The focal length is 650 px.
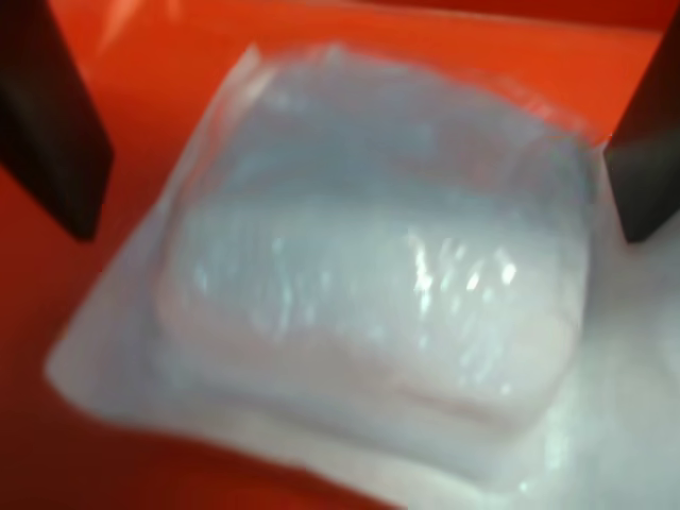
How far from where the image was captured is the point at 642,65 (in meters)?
0.133

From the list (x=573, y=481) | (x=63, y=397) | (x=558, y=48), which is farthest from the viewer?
(x=558, y=48)

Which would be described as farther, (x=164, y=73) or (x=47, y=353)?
(x=164, y=73)

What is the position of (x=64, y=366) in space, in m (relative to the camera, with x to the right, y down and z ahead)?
(-0.042, 0.018, 0.100)

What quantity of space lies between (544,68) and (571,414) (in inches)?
3.14

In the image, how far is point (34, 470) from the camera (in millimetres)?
94

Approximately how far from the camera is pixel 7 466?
9.4 centimetres

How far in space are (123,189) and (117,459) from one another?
0.053 metres

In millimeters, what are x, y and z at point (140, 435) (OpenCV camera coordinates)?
(-28, 27, 93)

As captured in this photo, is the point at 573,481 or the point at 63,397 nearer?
the point at 573,481

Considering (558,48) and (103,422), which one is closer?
(103,422)

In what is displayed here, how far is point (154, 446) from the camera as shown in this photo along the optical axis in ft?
0.306

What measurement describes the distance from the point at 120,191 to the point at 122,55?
0.042 m

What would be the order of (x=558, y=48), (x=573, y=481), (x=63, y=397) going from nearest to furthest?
1. (x=573, y=481)
2. (x=63, y=397)
3. (x=558, y=48)

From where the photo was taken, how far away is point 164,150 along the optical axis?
0.130m

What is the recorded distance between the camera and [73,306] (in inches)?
4.25

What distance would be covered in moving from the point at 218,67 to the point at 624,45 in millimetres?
86

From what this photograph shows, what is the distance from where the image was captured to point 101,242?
11.5cm

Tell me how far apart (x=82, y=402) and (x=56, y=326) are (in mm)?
17

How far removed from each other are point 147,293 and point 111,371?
0.041 ft

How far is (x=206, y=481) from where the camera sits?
0.295ft

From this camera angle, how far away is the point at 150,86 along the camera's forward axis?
142 millimetres

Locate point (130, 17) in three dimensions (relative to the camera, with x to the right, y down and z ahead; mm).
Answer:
(-51, -56, 157)
